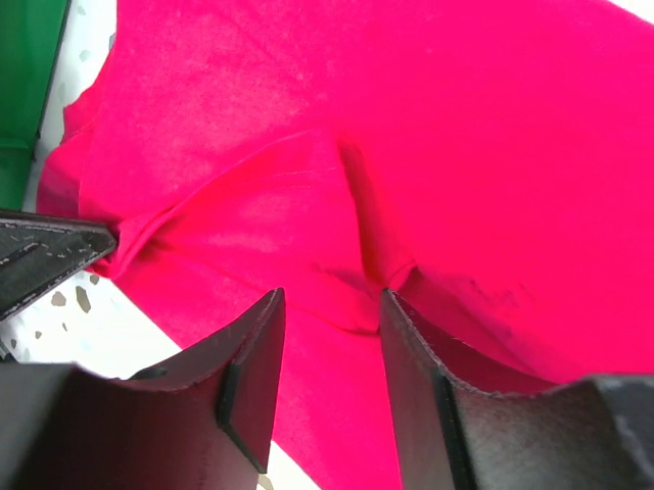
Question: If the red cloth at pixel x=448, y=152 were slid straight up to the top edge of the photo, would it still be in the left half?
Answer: no

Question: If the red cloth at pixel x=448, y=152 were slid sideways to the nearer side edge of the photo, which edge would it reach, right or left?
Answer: right

